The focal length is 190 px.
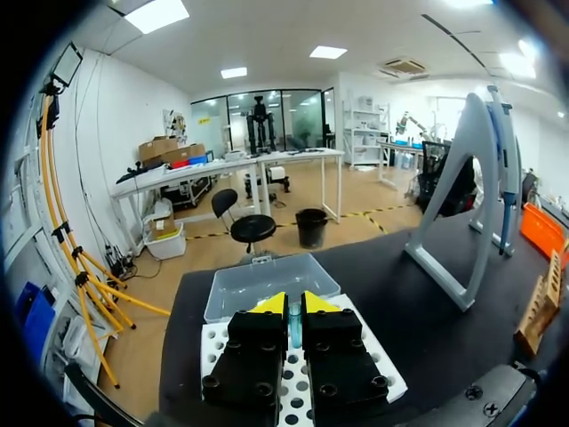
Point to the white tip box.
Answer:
(380, 363)

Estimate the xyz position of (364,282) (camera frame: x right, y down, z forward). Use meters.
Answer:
(0.100, 0.085, 0.246)

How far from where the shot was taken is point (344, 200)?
8.224ft

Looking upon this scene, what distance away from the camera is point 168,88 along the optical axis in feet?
8.58

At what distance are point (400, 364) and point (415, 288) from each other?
12.2 cm

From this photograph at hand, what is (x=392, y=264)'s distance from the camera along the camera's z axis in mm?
271

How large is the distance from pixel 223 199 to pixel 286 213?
1.16 metres

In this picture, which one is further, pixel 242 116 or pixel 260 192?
pixel 242 116

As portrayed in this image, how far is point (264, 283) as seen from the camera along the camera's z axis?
235 mm

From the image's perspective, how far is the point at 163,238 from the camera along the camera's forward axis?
141.8cm

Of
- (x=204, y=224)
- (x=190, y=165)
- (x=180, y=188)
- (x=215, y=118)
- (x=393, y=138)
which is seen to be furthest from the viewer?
(x=215, y=118)

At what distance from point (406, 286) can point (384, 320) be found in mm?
71

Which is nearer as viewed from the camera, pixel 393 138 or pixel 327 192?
pixel 327 192

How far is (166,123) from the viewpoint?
279.3 cm

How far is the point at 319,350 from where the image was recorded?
0.208 feet

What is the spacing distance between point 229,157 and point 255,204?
1.575 feet

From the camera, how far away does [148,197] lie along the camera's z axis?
216.7cm

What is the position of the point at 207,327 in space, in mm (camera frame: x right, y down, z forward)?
(-72, 87, 128)
